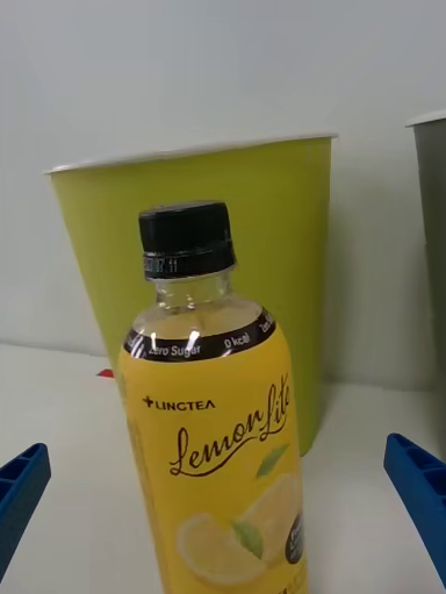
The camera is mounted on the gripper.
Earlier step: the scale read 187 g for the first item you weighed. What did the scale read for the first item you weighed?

The scale read 187 g for the first item.

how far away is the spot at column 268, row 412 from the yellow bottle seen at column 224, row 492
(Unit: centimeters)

3.0 centimeters.

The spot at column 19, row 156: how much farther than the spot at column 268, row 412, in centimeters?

39.1 centimeters.

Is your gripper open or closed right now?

It is open.

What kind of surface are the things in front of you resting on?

They are resting on a plain white surface.

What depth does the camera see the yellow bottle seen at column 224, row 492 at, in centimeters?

14.5 centimeters.

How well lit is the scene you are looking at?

The scene is brightly and fairly evenly lit.

